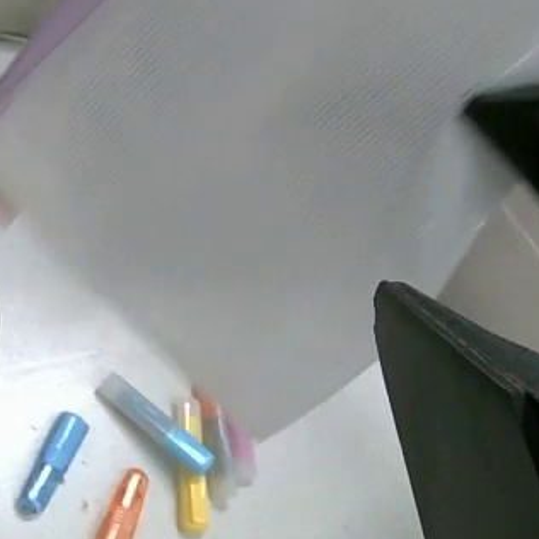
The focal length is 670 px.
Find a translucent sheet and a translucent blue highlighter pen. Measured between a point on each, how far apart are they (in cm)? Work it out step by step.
Translucent sheet: at (226, 130), depth ~ 31.0 cm
Translucent blue highlighter pen: at (179, 446), depth ~ 57.0 cm
Offset in the image plane ~ 23.6 cm
Depth offset = 57.0 - 31.0 = 26.0 cm
Distance = sqrt(offset in the image plane**2 + depth offset**2) = sqrt(23.6**2 + 26.0**2) = 35.1 cm
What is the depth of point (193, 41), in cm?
29.8
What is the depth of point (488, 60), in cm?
28.5
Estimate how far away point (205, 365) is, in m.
0.356
